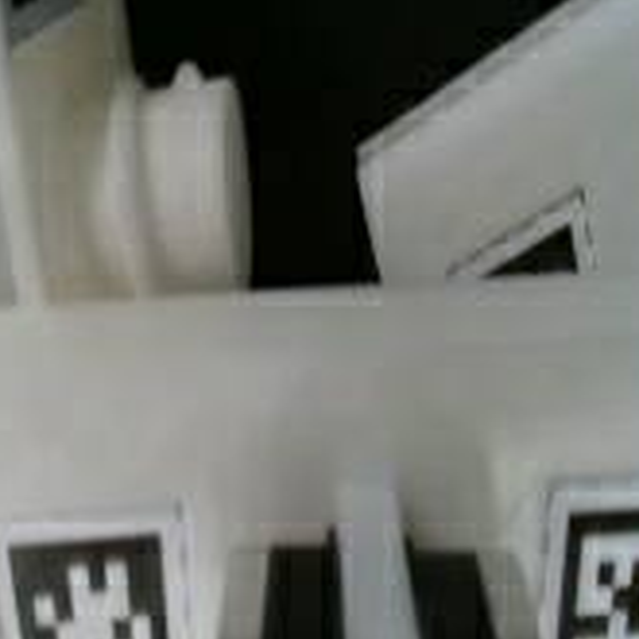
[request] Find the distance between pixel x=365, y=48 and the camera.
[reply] The z-distance from the camera to pixel x=365, y=48 is 11.6 centimeters.
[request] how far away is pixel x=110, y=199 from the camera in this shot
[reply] In this image, the depth of pixel x=110, y=199 is roughly 8.2 centimeters.
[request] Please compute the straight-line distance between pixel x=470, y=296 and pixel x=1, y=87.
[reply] Pixel x=470, y=296 and pixel x=1, y=87 are 5.8 centimeters apart.
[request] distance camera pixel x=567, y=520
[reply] From where the picture was taken, pixel x=567, y=520 is about 7.5 centimeters away.
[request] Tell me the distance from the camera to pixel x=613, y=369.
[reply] Along the camera's viewing axis, pixel x=613, y=369 is 7.1 centimeters out.
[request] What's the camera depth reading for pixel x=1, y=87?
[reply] The depth at pixel x=1, y=87 is 7.4 centimeters.
